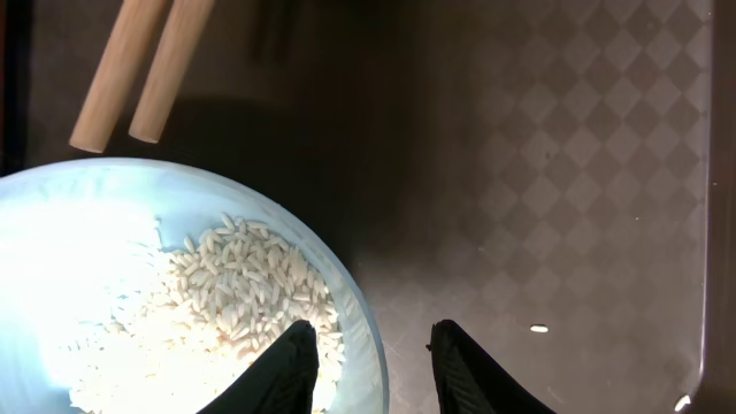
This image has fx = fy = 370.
Input: From the camera, how far is point [547, 175]? In millimeters, please.
Output: About 142mm.
Input: Estimate the real-world distance between point [146, 22] and point [458, 121]. In millimeters, please.
Output: About 102mm.
Input: What's the range from the camera to point [711, 292]? In millimeters, please.
Output: About 155mm.
Input: Which has more distance from the camera: point [146, 22] or point [401, 147]?
Output: Point [401, 147].
Input: Distance of point [458, 121] from the lens? In millimeters, please.
Output: About 136mm.
